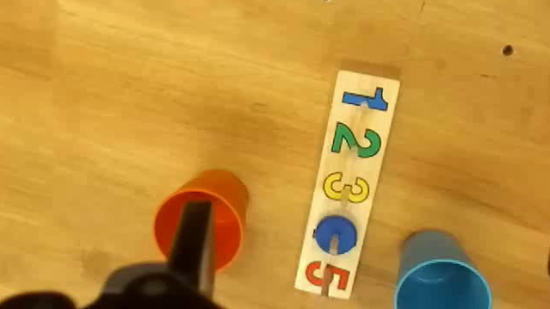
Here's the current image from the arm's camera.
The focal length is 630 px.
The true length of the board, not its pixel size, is 21.3 cm.
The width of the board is 5.5 cm.
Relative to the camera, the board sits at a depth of 55.0 cm.
